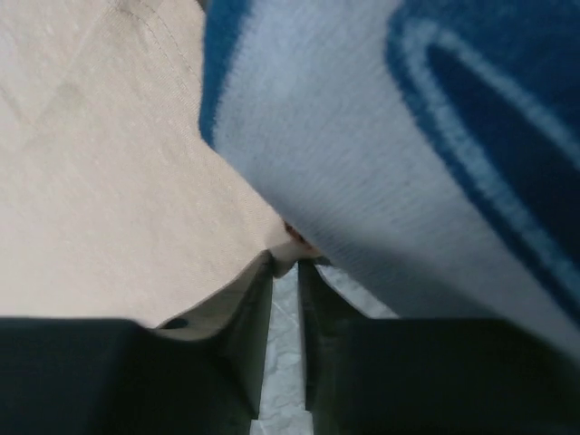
> The point at (415, 340) and the point at (29, 108): which one is nearer to the camera?
the point at (415, 340)
> Does the camera see the point at (258, 379) at a greater distance than the point at (300, 349)?
no
> please estimate depth for the point at (121, 158)
Give it in mm.
170 mm
